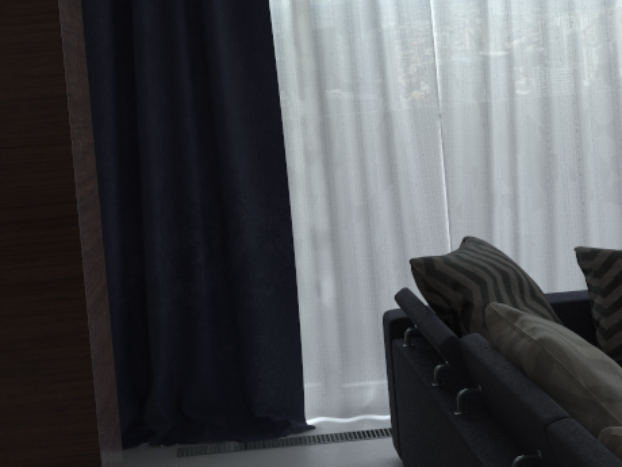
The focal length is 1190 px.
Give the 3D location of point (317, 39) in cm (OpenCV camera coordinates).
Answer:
(2, -72, 440)

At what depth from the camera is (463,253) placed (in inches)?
143

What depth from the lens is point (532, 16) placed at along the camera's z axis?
14.7 feet

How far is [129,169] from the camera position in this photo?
443cm

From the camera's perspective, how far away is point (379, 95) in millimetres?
4463

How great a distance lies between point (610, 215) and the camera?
4.61 meters

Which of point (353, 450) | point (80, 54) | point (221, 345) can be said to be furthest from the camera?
point (221, 345)

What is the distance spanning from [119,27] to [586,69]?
178cm

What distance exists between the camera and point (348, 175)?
454 centimetres

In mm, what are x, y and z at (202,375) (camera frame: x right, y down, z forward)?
(-406, 525, 4482)

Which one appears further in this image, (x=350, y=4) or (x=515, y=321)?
(x=350, y=4)

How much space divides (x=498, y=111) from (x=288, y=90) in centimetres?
81

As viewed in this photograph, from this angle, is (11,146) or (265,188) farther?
(265,188)

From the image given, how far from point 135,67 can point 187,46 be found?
204mm

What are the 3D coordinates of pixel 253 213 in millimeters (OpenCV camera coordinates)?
(-214, -77, 4428)

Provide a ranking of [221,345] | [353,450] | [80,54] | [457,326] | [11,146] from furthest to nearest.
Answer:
[221,345], [353,450], [457,326], [80,54], [11,146]

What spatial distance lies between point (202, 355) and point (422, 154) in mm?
1114

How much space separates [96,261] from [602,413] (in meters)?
1.29

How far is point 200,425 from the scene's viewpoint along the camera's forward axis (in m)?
4.51

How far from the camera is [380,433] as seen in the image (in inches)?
173

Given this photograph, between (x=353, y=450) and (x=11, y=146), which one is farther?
(x=353, y=450)

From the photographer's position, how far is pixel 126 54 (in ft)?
14.4

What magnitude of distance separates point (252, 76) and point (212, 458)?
4.53 ft
